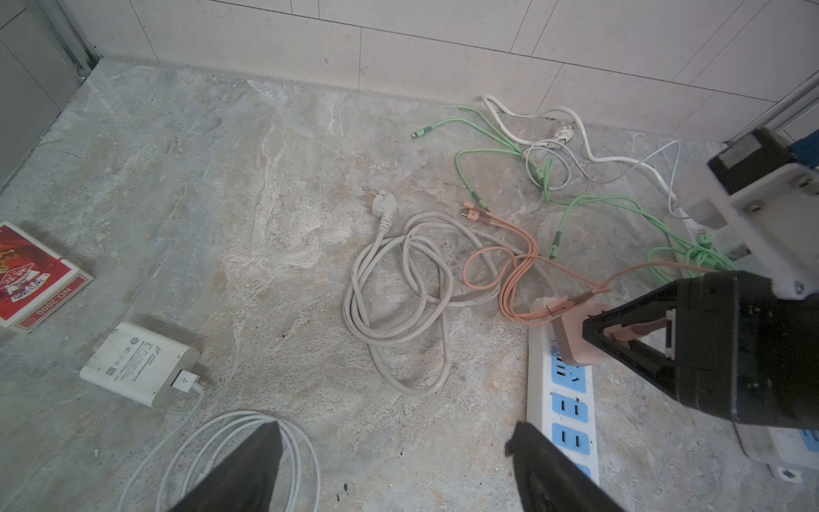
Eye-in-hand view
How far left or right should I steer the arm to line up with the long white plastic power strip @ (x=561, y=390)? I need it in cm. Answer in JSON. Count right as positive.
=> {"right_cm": 15.0}
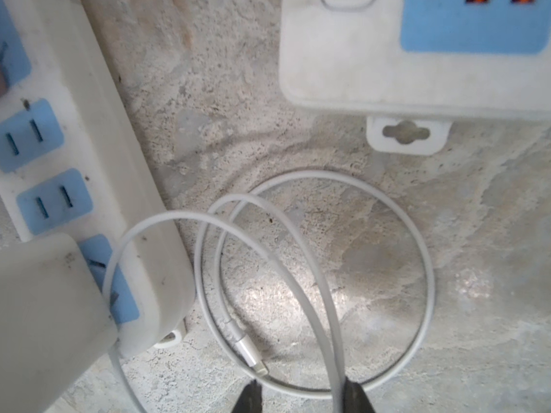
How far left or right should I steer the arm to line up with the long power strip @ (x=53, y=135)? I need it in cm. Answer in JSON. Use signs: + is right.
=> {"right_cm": -9.3}
